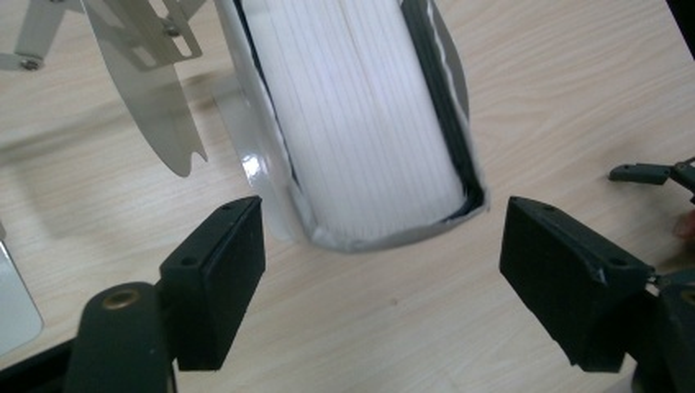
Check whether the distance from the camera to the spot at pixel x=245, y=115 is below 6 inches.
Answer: No.
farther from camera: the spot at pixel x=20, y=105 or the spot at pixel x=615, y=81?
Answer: spot at pixel x=615, y=81
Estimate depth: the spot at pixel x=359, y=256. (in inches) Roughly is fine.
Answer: 11
